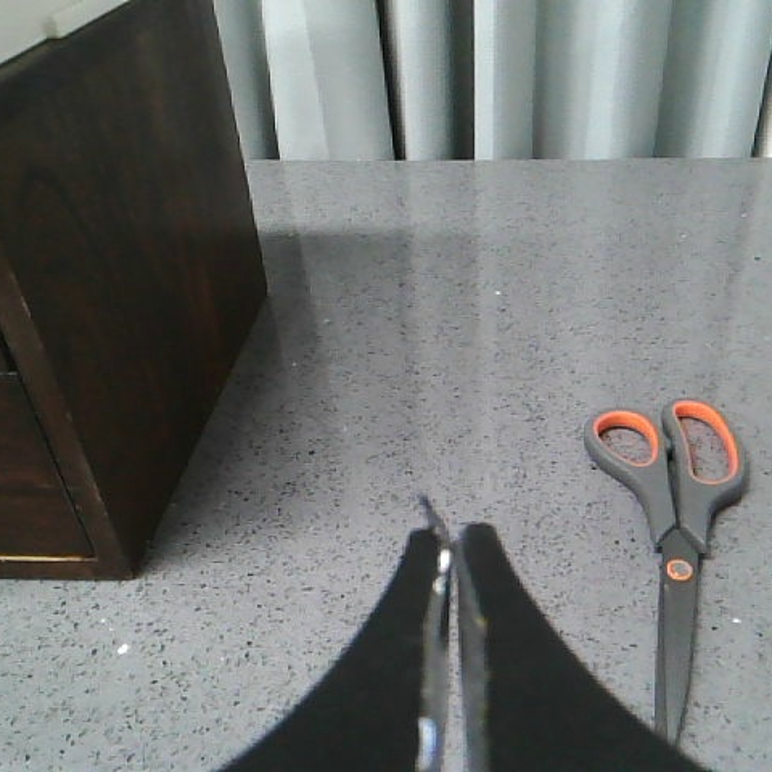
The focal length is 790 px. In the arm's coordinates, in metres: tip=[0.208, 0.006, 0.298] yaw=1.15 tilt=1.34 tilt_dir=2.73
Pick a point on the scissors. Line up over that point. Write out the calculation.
Scissors: at (674, 515)
Spot straight below the gripper: below the image
Error right in the image ≈ 0.094 m
Error up in the image ≈ 0.178 m
Image right, in the arm's axes = (cos(yaw), sin(yaw)) = (cos(1.15), sin(1.15)) = (0.408, 0.913)
Image up, in the arm's axes = (-sin(yaw), cos(yaw)) = (-0.913, 0.408)
Move = error right × image right + error up × image up = 0.094 × (0.408, 0.913) + 0.178 × (-0.913, 0.408) = (-0.124, 0.158) m
Target = tip + move = (0.208, 0.006) + (-0.124, 0.158) = (0.084, 0.164) m
Length of the move = √((-0.124)² + 0.158²) = 0.201 m
Already lined up (within 0.02 m)? 0.201 ≥ 0.02, so no
